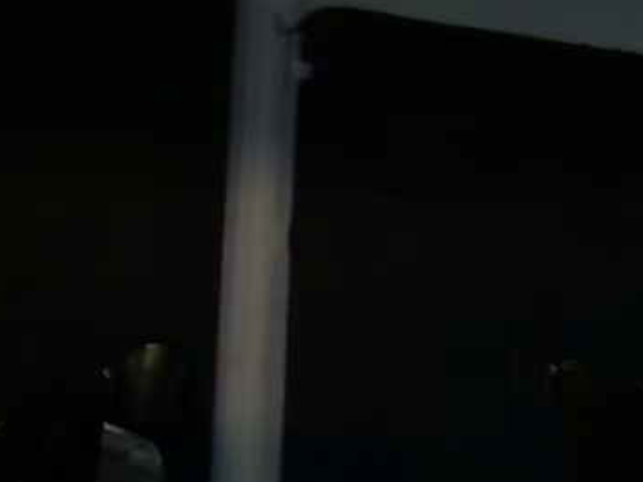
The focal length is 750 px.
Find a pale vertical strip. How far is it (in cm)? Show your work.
Pixel: (249, 344)
Edges: (215, 353), (285, 357)
Size in the image = √((285 - 215)² + (357 - 353)²) = 70 px
Physical size ≈ 6.4 cm
Depth = focal length × physical size / size in the image = 750 × 6.4 / 70 = 68.6 cm
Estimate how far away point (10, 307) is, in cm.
66.7
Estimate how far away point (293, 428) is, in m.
0.688
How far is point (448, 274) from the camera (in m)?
0.695
